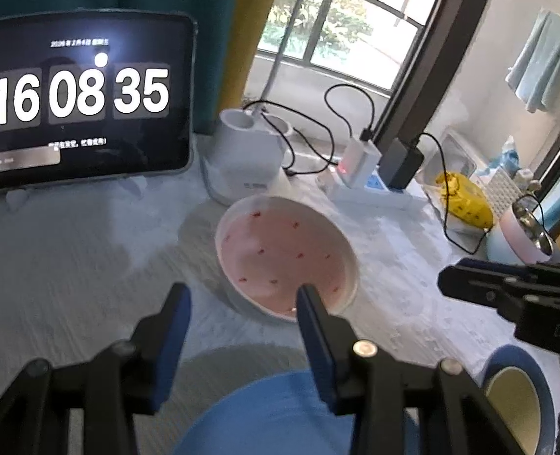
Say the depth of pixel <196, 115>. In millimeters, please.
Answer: 347 millimeters
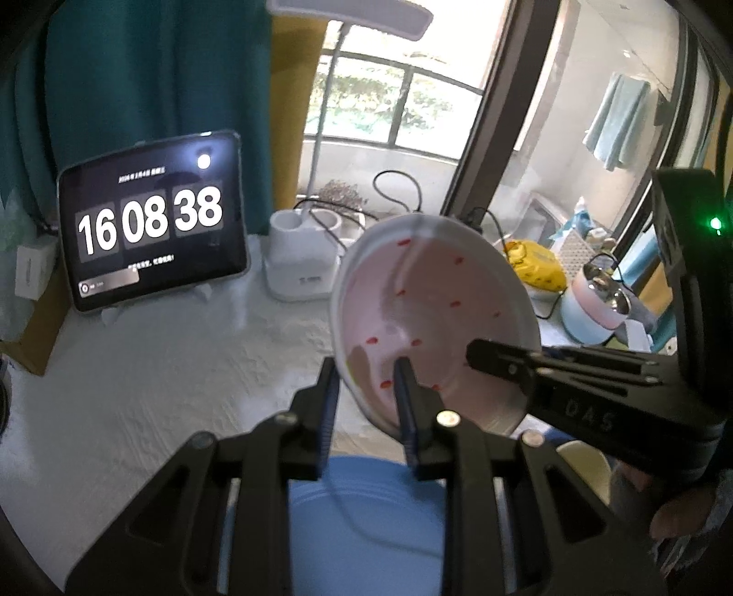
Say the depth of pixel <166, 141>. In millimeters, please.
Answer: 223 millimeters
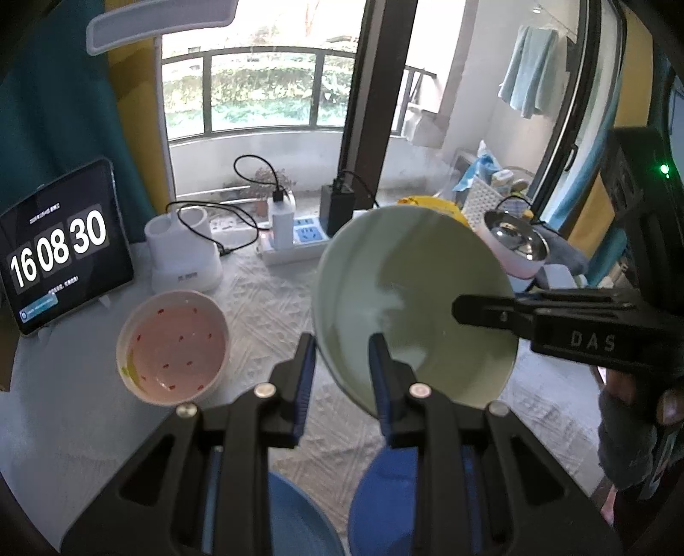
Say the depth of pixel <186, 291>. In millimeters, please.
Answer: 232 millimeters
